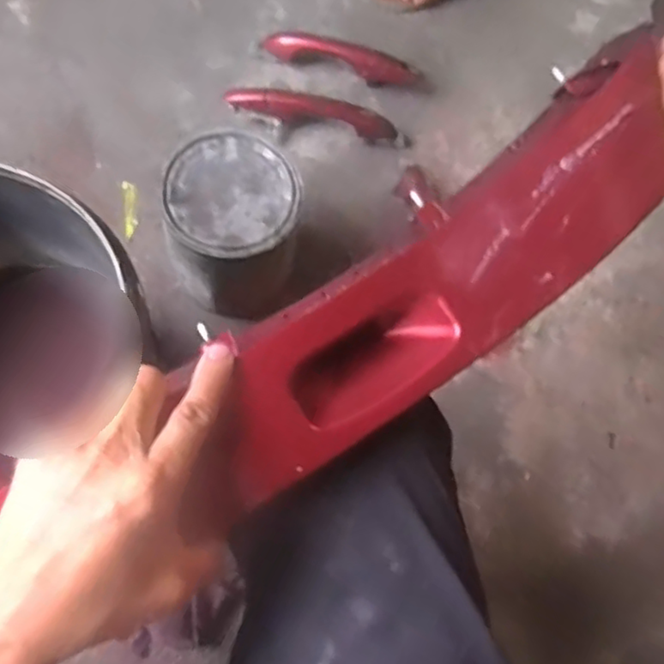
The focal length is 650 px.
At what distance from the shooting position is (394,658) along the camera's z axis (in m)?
0.38

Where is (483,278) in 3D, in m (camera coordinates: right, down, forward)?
(0.087, -0.032, 0.386)

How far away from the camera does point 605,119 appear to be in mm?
426

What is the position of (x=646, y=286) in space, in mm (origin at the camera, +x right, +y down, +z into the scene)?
(426, -64, 923)

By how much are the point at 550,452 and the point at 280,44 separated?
0.70 meters

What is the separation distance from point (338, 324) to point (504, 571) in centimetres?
52.1

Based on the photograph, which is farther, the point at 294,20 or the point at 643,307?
the point at 294,20

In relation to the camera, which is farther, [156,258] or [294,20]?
[294,20]

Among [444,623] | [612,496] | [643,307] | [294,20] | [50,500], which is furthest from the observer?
[294,20]

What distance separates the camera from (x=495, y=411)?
858mm

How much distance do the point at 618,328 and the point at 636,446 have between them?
6.42 inches

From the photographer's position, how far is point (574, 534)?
0.80 meters

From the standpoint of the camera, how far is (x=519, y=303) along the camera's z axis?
391 mm

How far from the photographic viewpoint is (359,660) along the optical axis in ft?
1.26

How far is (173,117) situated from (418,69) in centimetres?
39.2

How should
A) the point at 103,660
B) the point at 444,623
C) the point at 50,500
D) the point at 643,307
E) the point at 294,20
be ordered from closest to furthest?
the point at 50,500, the point at 444,623, the point at 103,660, the point at 643,307, the point at 294,20

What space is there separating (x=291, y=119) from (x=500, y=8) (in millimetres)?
450

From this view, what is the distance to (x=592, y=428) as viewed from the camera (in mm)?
859

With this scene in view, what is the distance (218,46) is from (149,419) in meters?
0.85

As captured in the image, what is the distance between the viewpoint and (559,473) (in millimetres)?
832

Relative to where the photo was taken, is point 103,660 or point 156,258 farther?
point 156,258

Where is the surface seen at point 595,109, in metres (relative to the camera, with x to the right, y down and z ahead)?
(0.169, -0.144, 0.430)

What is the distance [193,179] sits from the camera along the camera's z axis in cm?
71.4
